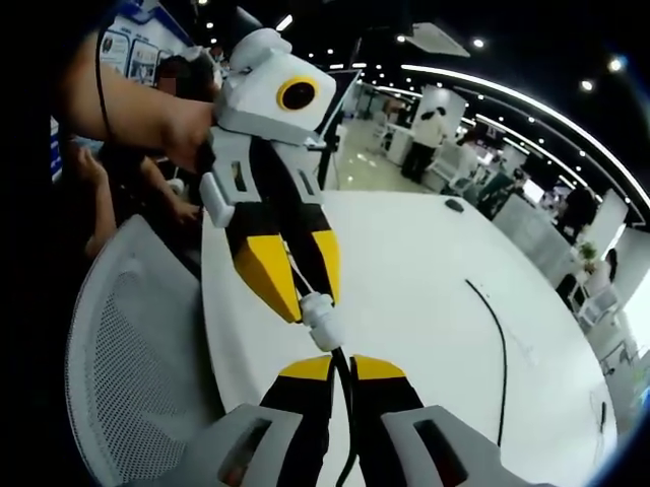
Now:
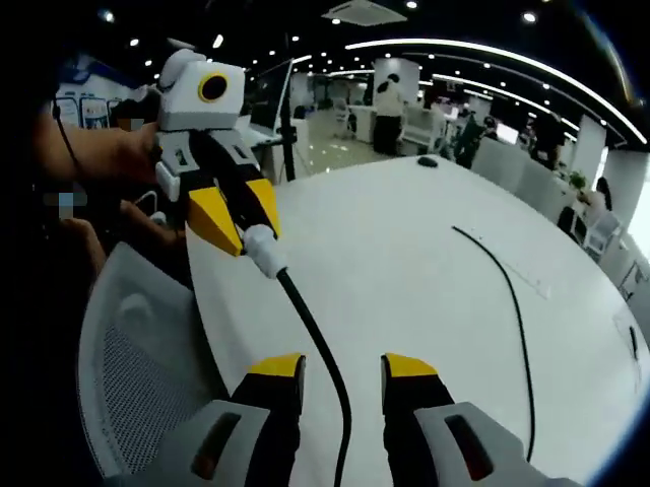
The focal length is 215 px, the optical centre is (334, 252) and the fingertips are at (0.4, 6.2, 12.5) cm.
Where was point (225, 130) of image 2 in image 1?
[293, 146]
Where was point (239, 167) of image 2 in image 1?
[304, 208]
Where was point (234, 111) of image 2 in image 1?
[309, 127]
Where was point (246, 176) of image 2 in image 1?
[312, 223]
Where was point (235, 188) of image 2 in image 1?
[298, 237]
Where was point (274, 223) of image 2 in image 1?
[334, 289]
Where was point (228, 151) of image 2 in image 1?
[293, 179]
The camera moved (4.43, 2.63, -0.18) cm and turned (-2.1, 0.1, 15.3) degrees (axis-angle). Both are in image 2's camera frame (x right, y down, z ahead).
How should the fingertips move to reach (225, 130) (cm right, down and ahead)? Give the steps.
Same point in image 1: (293, 146)
Lens distortion: too large to triangulate
Estimated depth: about 15.5 cm
Right of the camera: about -10.0 cm
Down from the camera: about -11.2 cm
From the fingertips = (right, down, depth) - fingertips = (-10.0, -11.2, 15.5) - (0.4, 6.2, 12.5) = (-10.4, -17.4, 3.0) cm
Would closing now pinch that exact spot? no
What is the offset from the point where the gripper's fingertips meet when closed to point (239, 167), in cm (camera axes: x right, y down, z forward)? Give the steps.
Same point in image 1: (304, 208)
Lens distortion: too large to triangulate
Estimated depth: about 13.9 cm
Right of the camera: about -7.1 cm
Down from the camera: about -6.3 cm
From the fingertips = (right, down, depth) - fingertips = (-7.1, -6.3, 13.9) - (0.4, 6.2, 12.5) = (-7.5, -12.5, 1.4) cm
Would closing now pinch that exact spot? no
